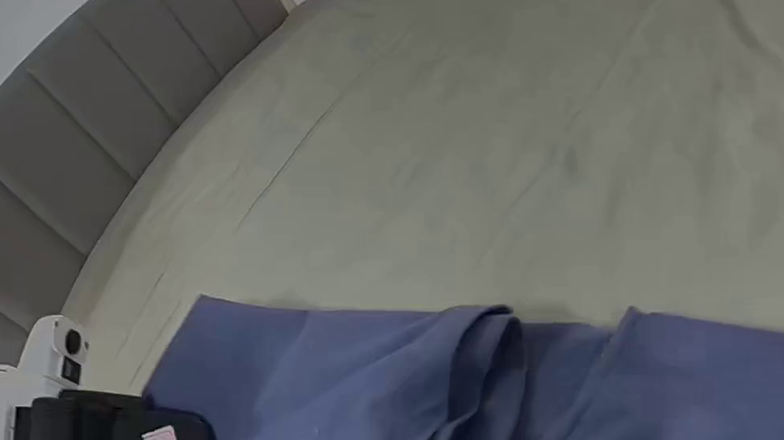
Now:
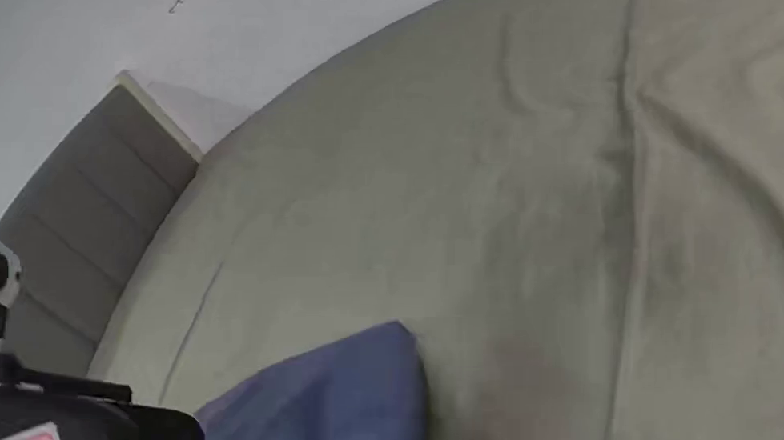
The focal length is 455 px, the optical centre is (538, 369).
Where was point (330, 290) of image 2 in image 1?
[511, 179]
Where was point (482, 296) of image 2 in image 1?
[758, 259]
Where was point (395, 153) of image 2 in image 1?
[594, 45]
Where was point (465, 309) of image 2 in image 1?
[736, 268]
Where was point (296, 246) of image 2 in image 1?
[449, 113]
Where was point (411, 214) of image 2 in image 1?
[635, 122]
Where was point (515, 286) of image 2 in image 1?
out of view
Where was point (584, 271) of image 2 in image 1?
out of view
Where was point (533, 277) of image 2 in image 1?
out of view
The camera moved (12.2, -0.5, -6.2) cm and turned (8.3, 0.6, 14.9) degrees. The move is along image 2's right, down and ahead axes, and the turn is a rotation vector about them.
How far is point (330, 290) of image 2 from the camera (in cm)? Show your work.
Match in image 1: (511, 179)
Lens distortion: too large to triangulate
Depth ≈ 33.3 cm
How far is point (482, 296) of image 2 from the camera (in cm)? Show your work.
Match in image 1: (758, 259)
Lens distortion: too large to triangulate
Depth ≈ 26.6 cm
